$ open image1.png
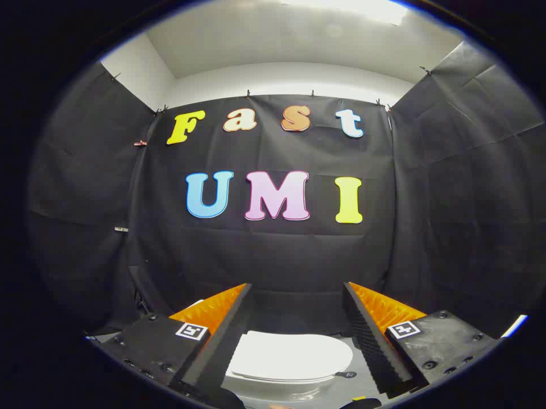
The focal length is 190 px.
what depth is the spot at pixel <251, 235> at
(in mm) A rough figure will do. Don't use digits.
nine hundred eighty-four millimetres

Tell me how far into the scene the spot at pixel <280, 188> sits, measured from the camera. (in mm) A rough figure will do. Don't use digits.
one thousand forty millimetres

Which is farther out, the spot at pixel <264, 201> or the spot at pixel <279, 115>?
the spot at pixel <279, 115>

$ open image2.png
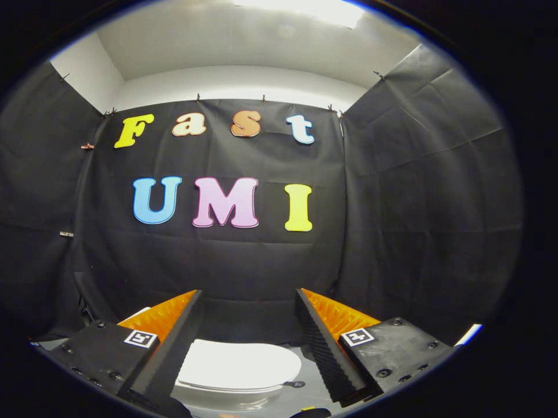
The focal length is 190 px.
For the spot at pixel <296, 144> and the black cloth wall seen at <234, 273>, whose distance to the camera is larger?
the spot at pixel <296, 144>

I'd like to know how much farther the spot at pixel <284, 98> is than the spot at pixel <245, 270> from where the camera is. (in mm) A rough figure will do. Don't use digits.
four hundred seventy-eight millimetres

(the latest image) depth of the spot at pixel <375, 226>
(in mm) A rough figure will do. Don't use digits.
one thousand fifteen millimetres

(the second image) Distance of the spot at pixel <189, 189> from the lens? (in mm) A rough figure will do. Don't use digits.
nine hundred seventy millimetres

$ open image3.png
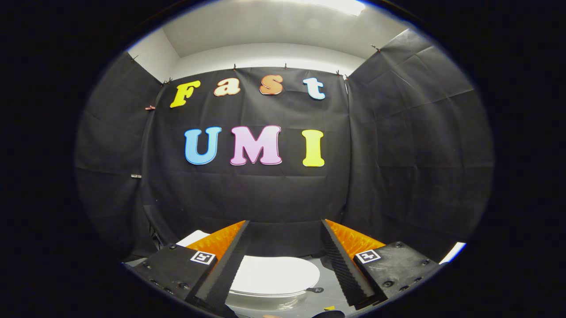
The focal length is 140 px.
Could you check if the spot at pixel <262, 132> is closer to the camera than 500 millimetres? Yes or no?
no

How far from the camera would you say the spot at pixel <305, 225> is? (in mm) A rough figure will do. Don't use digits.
nine hundred seventy-seven millimetres

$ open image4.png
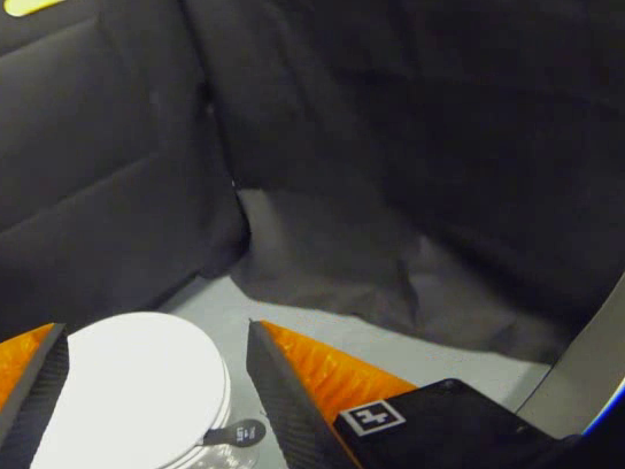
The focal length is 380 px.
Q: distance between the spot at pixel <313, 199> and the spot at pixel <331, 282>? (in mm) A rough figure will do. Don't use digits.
two hundred eighty millimetres

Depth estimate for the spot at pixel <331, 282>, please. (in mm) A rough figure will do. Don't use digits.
one thousand ninety-three millimetres

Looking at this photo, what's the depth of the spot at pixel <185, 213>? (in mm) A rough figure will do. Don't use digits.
nine hundred sixty-six millimetres

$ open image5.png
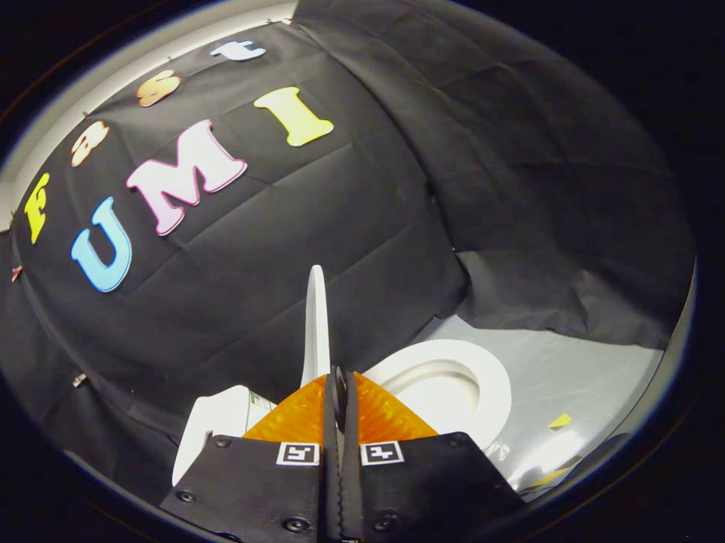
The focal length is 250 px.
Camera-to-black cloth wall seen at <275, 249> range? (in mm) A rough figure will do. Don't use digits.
six hundred ninety millimetres

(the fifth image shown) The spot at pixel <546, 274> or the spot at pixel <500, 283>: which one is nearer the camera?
the spot at pixel <546, 274>

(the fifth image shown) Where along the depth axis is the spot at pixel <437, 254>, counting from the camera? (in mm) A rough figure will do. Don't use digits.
nine hundred sixty millimetres

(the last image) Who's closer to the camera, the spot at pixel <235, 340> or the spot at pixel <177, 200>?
the spot at pixel <177, 200>

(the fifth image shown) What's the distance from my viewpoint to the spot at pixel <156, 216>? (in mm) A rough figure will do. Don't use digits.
five hundred forty-six millimetres

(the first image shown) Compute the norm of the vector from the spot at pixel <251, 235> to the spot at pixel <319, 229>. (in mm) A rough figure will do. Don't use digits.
three hundred seventy millimetres

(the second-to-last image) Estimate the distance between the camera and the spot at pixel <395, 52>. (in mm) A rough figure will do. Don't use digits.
six hundred ten millimetres

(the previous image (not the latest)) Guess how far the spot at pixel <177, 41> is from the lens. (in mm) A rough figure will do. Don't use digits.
seven hundred fifty-two millimetres

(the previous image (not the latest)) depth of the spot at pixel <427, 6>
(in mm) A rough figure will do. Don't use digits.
five hundred ten millimetres

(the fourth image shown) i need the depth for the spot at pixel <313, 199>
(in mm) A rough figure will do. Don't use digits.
one thousand twelve millimetres

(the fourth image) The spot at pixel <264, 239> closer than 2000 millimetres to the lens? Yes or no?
yes

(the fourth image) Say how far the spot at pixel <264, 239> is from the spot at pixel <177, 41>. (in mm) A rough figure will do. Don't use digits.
seven hundred ten millimetres

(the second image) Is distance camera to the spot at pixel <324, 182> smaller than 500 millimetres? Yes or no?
no

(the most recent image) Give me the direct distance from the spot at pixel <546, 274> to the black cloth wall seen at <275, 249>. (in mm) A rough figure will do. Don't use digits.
nine hundred seventy-three millimetres

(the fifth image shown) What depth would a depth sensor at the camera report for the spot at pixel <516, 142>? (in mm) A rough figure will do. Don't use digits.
five hundred thirty millimetres

